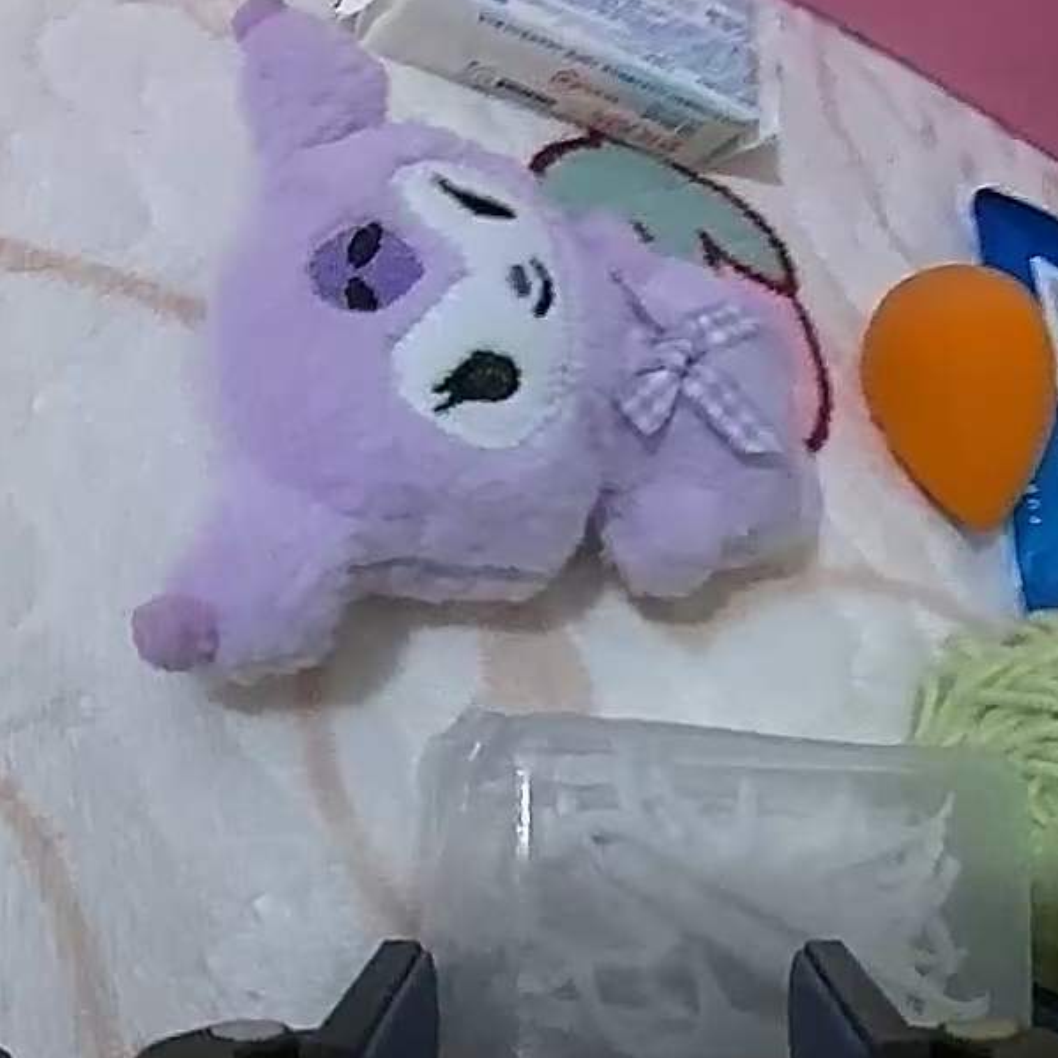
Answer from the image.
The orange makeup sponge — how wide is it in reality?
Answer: 1.5 in
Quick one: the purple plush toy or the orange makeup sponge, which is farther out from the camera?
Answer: the orange makeup sponge
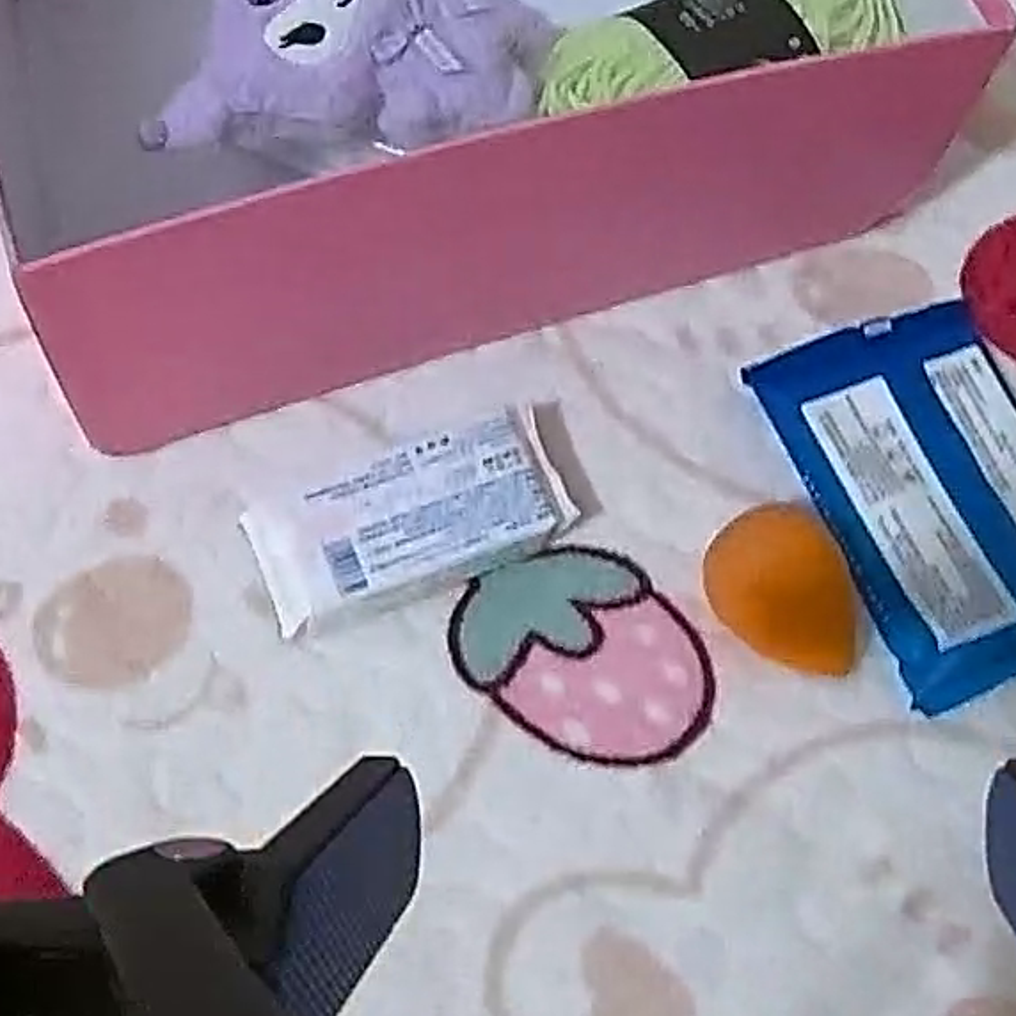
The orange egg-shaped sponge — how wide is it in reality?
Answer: 1.5 in
